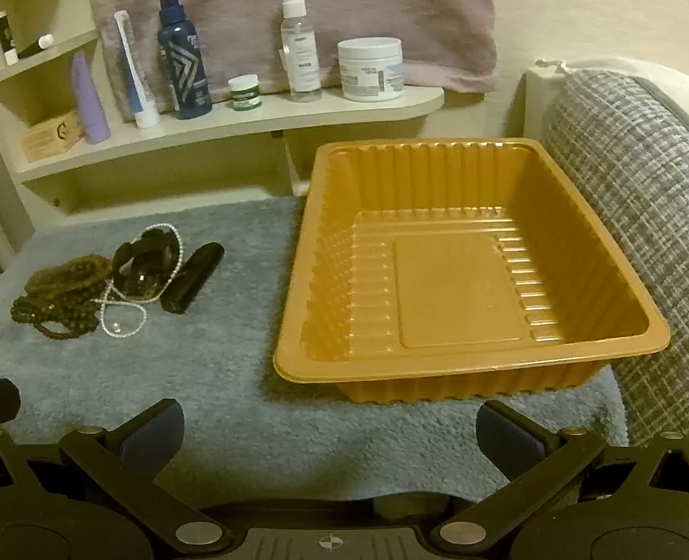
(1) Give the depth of the surface at x=199, y=539 relative to the camera.
Solution: 0.052 m.
(2) What distance separates the surface at x=605, y=315 from the camera?
Solution: 0.245 m.
(3) Distance from camera to the surface at x=164, y=244: does it exceed 0.2 m?
Solution: Yes.
(4) How far back from the lens is the surface at x=593, y=199?
Solution: 0.308 m.
(5) Find the depth of the surface at x=5, y=159.
Solution: 0.410 m.
(6) Estimate the camera's range to the surface at x=252, y=33.
Solution: 0.419 m.
(7) Quick one: depth of the surface at x=291, y=234?
Solution: 0.414 m.
